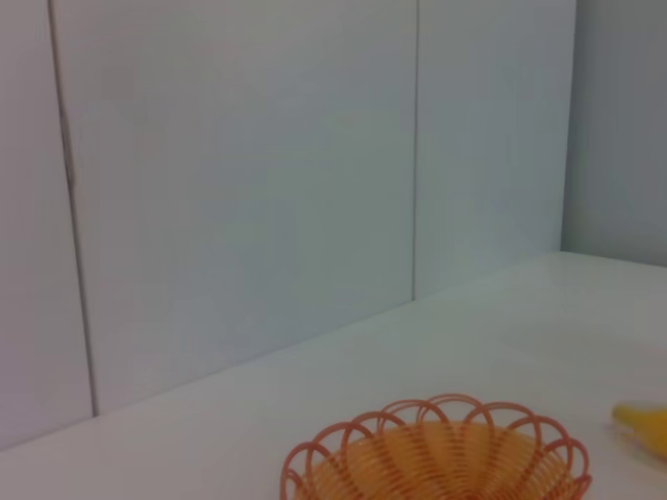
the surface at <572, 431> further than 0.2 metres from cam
yes
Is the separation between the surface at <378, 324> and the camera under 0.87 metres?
yes
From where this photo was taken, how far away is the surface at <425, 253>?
Approximately 0.742 metres.
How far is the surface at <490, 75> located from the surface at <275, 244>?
They're about 0.378 metres apart.
